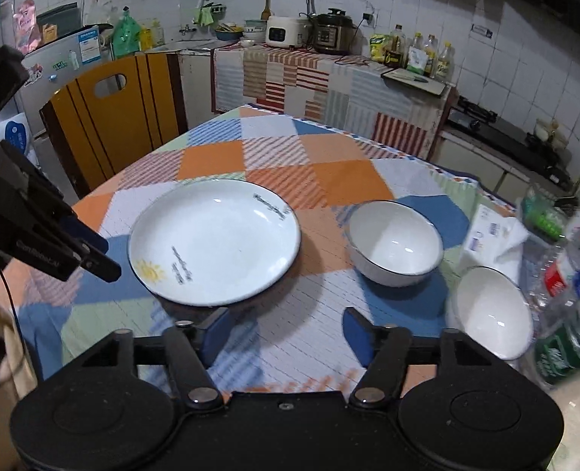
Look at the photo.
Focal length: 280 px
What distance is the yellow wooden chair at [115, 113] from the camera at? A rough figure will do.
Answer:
Roughly 61 cm
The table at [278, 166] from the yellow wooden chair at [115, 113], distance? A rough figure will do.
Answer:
Roughly 50 cm
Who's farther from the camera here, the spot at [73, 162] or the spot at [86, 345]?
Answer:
The spot at [73, 162]
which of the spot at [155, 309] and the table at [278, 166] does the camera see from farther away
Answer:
The table at [278, 166]
